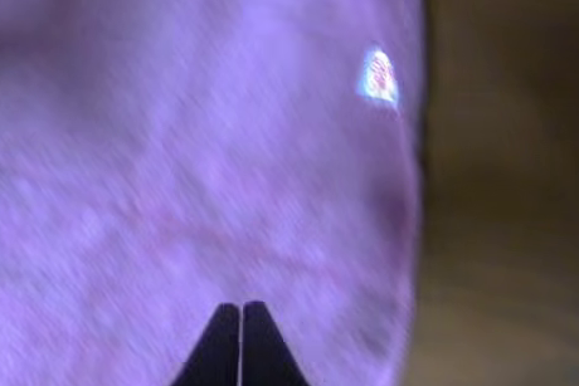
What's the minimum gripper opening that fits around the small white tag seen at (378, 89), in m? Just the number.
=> 0.016
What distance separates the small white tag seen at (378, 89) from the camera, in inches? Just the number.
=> 7.6
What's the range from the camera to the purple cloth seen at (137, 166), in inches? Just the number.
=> 8.3
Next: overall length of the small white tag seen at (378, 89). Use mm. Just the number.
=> 23
